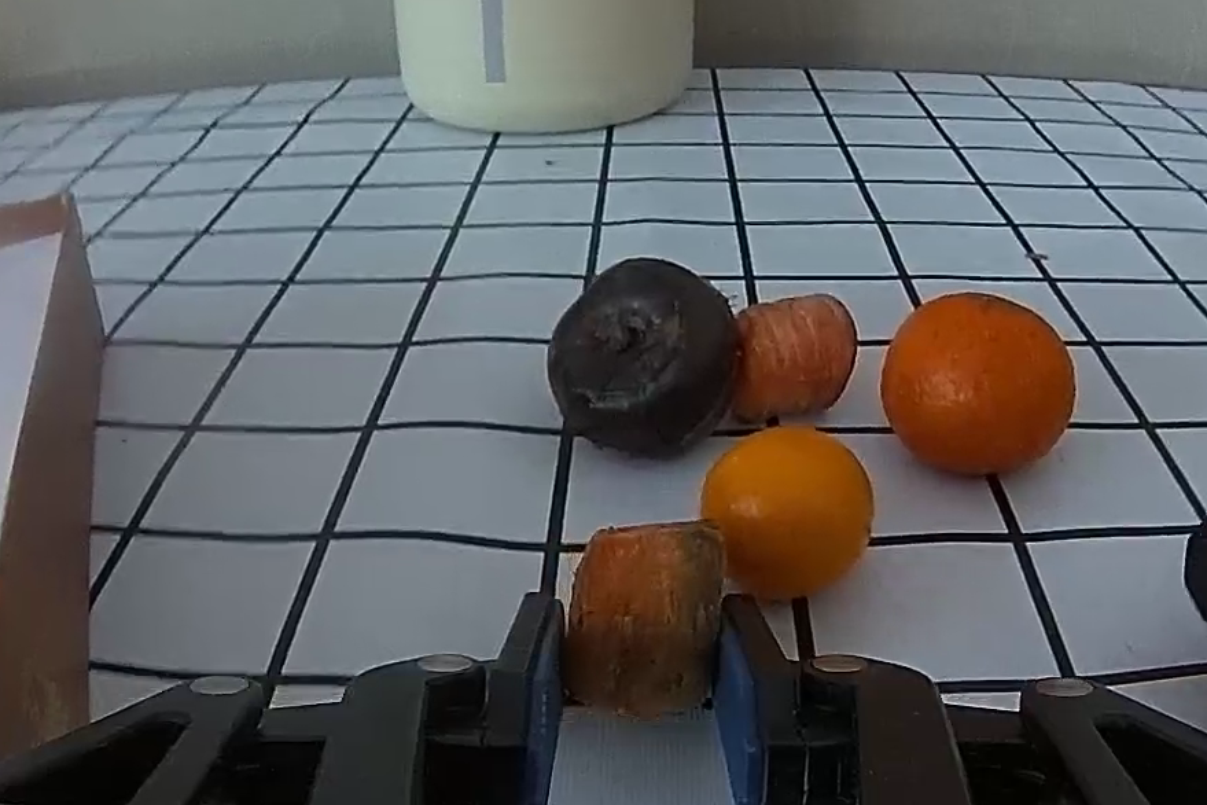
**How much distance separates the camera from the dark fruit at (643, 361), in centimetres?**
Depth: 21.6 cm.

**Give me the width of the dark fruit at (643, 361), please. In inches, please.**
Just about 1.6 in.

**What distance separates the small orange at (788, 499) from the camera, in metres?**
0.175 m.

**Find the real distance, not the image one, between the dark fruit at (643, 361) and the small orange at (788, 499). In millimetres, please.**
Best guess: 54 mm.

